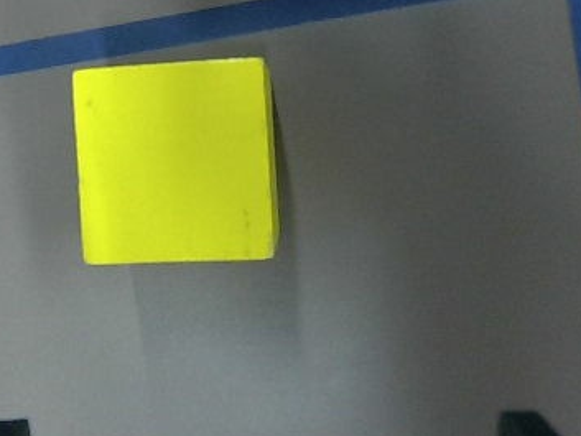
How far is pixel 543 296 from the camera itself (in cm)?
25.6

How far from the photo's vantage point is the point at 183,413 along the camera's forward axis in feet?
0.877

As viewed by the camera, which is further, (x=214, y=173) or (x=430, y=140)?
(x=430, y=140)

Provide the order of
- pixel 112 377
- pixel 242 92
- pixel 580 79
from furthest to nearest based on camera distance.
pixel 112 377 > pixel 580 79 > pixel 242 92

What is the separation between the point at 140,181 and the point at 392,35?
0.318 ft

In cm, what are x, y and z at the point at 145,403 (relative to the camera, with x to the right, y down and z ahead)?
(-5.0, 6.4, 26.7)

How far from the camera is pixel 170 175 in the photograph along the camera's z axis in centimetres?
20.1

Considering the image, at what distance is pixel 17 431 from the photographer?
13.2cm

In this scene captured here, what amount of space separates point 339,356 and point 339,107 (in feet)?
0.269

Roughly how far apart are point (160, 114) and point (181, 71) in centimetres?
1.3

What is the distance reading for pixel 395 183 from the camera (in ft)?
0.827

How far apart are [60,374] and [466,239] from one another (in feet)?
0.474

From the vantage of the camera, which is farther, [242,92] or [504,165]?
[504,165]

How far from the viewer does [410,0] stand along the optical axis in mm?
244

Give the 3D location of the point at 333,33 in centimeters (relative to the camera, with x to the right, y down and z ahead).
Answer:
(1.4, -5.9, 24.6)

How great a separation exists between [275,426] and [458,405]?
0.060 metres

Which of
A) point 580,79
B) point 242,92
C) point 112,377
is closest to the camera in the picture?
point 242,92

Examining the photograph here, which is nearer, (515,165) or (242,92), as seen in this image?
(242,92)

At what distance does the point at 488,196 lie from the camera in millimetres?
251

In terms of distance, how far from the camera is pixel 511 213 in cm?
25.2

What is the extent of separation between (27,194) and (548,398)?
0.602ft

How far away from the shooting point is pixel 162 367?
0.870 feet

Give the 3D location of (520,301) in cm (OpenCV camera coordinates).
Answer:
(7.2, 2.6, 25.6)
